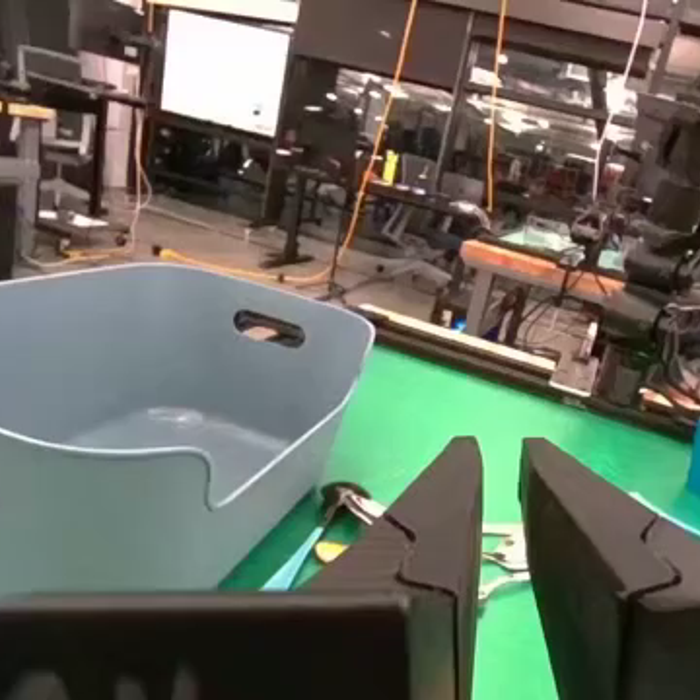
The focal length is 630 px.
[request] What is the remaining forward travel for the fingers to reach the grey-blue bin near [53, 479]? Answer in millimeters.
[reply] Around 87 millimeters.
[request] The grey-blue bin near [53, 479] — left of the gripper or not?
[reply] Yep.
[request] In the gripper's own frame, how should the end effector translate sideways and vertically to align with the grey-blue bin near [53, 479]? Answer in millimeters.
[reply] Left: 142 millimeters, down: 56 millimeters.
